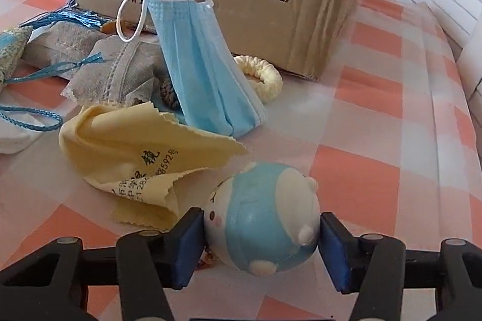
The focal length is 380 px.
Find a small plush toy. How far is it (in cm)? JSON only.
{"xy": [262, 214], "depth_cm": 11.6}
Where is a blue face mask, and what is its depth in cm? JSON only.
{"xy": [217, 98], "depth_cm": 20.5}
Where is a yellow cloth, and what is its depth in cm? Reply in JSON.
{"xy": [133, 152], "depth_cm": 18.0}
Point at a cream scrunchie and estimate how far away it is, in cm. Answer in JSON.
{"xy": [268, 89], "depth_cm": 26.4}
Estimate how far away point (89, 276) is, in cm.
8.3
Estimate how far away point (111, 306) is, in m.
0.137
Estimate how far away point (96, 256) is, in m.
0.086
